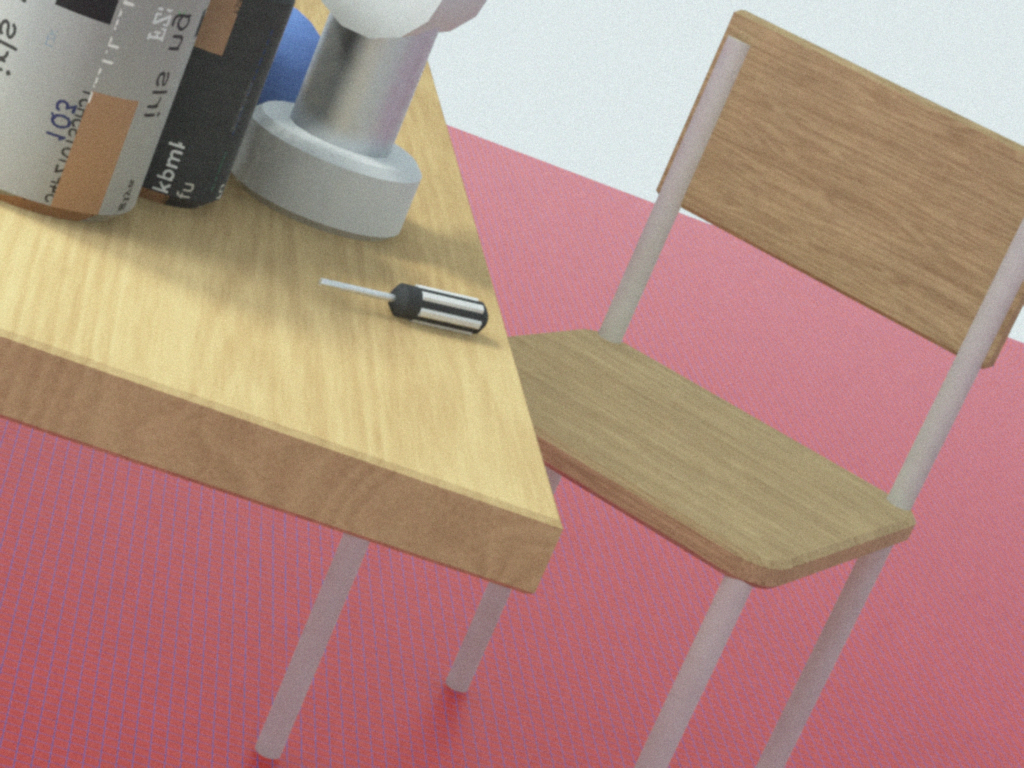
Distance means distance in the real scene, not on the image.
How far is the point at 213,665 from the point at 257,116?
62.17 inches

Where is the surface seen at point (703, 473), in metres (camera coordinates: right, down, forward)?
(0.187, 0.087, 2.290)

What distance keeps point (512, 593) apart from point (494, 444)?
223.6 cm

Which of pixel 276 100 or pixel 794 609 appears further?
pixel 794 609

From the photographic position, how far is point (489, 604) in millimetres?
2703

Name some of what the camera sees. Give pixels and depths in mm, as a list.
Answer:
- screwdriver (426, 306): 956 mm

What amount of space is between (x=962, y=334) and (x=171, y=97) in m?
1.618

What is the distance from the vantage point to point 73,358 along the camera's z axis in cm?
77.5

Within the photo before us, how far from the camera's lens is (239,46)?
0.954 metres

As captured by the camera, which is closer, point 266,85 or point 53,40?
point 53,40

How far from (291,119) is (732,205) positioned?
1.521 m

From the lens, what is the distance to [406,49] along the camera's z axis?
103.0 cm

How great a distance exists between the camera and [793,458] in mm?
2465

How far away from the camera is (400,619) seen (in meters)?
2.861

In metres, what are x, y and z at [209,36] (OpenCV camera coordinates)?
(-0.122, -0.141, 0.948)

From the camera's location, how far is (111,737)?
7.606ft

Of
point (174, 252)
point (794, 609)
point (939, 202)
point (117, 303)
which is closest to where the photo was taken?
point (117, 303)

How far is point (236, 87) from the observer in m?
0.963
